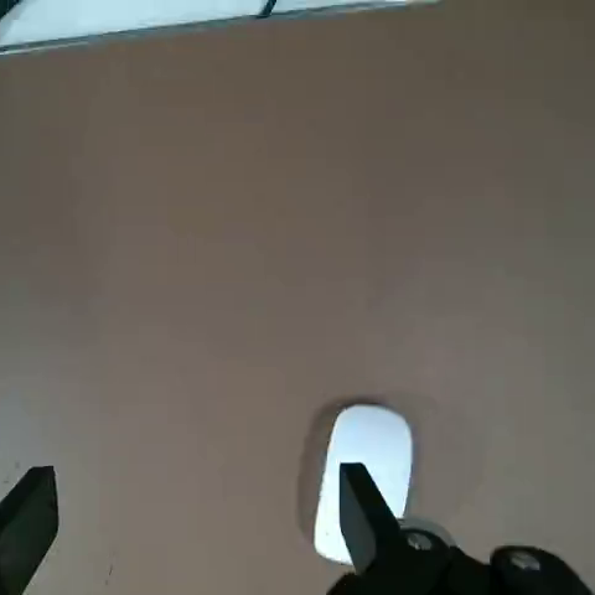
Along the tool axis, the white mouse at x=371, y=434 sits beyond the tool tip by 167 mm.
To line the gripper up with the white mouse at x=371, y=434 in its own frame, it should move 105 mm to the right and 57 mm down.
